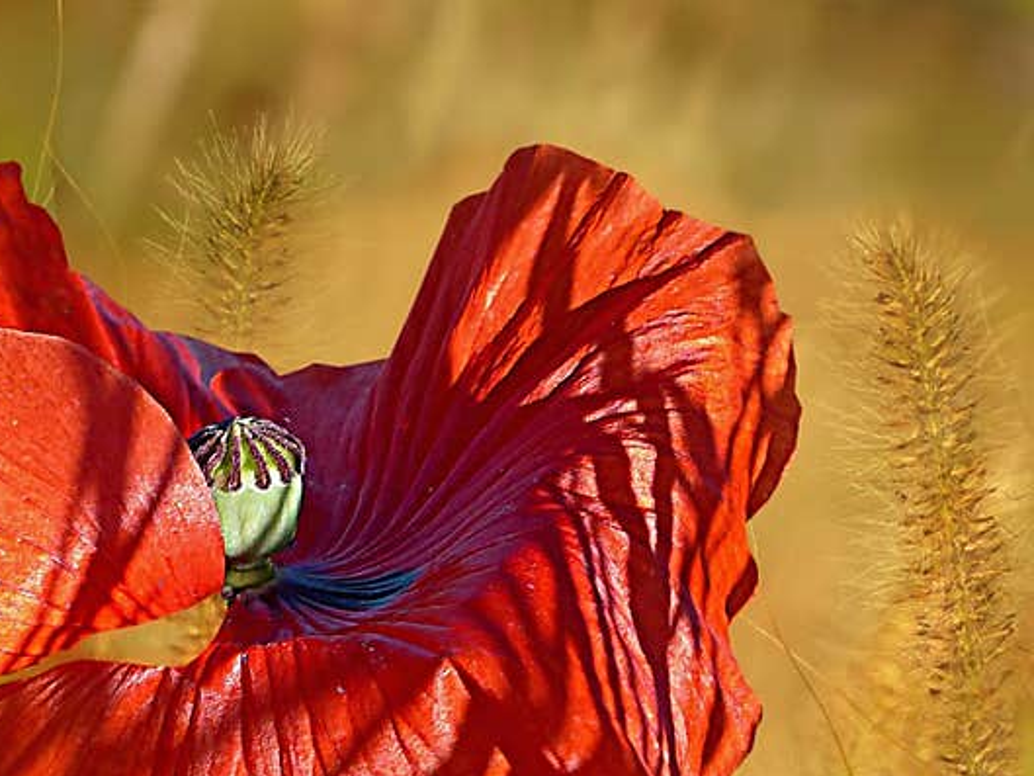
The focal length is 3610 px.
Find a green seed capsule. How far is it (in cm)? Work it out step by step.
Location: (253, 491)
Opposite edges: (247, 419), (260, 585)
Size in the image = √((260 - 247)² + (585 - 419)²) = 167 px
Real size ≈ 1.3 cm
Distance from the camera = focal length × real size / size in the image = 3610 × 1.3 / 167 = 28.1 cm
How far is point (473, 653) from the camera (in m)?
0.27
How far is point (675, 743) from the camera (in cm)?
26.2
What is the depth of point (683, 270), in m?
0.29
